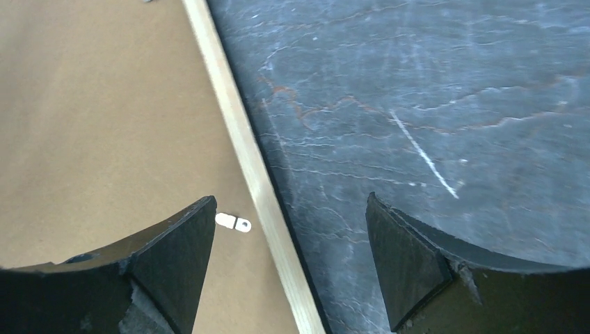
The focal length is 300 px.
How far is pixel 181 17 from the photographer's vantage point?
9.31 inches

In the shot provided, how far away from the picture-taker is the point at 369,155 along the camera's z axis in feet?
0.65

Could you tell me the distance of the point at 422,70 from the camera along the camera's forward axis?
201 millimetres

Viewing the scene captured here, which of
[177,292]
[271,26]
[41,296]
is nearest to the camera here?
[41,296]

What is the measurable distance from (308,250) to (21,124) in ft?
0.84

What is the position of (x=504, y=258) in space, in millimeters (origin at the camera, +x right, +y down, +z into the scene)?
(53, 23, 75)

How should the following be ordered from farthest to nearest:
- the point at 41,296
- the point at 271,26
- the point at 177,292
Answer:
the point at 271,26 > the point at 177,292 > the point at 41,296

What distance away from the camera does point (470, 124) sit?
191 millimetres

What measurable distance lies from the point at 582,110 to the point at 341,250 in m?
0.17

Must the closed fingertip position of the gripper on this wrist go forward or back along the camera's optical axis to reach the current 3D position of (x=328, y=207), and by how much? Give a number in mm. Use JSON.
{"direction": "forward", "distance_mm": 48}

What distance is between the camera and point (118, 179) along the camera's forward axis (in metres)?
0.22

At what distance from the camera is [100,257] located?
75 mm

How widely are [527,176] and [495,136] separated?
30 millimetres

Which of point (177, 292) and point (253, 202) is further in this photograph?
point (253, 202)

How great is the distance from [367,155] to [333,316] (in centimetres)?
10.5

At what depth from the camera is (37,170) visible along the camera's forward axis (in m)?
0.24

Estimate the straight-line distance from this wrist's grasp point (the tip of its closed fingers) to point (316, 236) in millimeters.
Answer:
57

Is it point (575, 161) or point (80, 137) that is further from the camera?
point (80, 137)

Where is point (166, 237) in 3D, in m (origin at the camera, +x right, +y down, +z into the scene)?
(-0.039, 0.021, 0.091)

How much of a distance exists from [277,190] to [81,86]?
0.18 meters

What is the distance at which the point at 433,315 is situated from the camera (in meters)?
0.08

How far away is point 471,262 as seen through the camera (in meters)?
0.07

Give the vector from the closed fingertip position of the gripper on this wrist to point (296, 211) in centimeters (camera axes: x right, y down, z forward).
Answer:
(0.4, 1.2, 5.1)

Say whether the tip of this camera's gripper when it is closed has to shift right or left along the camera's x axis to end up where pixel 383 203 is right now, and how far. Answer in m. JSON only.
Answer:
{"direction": "right", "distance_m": 0.040}

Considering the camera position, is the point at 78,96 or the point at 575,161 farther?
the point at 78,96

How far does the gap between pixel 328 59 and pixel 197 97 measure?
0.327ft

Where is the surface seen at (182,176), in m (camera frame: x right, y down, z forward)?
(-0.080, 0.006, 0.217)
